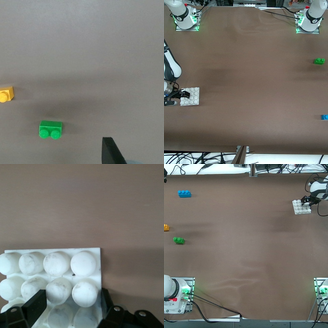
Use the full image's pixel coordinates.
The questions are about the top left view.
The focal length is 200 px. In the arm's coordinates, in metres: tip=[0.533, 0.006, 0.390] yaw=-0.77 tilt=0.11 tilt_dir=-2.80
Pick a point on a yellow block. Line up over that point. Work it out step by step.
Yellow block: at (0, 94)
Spot straight below the gripper: (60, 62)
Gap right in the image ≈ -0.159 m
Gap up in the image ≈ -0.076 m
Image right, in the arm's axes = (cos(yaw), sin(yaw)) = (cos(-0.77), sin(-0.77)) = (0.718, -0.696)
Image up, in the arm's axes = (-sin(yaw), cos(yaw)) = (0.696, 0.718)
Move = gap right × image right + gap up × image up = -0.159 × (0.718, -0.696) + (-0.076) × (0.696, 0.718) = (-0.167, 0.056) m
New position = tip + move = (0.533, 0.006) + (-0.167, 0.056) = (0.366, 0.062) m
Distance to move = √((-0.167)² + 0.056²) = 0.176 m
Lined up before moving (within 0.02 m)? 0.176 ≥ 0.02, so no
